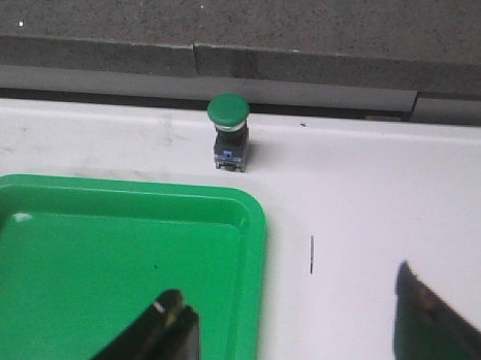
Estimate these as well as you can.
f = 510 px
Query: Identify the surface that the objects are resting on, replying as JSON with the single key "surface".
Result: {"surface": "flat white tabletop"}
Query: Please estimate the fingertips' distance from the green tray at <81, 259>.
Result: 37.8 cm
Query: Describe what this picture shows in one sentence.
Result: A green tray and a small green-topped push button with a dark base sit on a white surface, with a gripper's dark, blurry fingers at the bottom edge and a grey speckled slab along the top.
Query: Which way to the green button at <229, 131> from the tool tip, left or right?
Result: Left
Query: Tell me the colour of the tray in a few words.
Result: Bright green
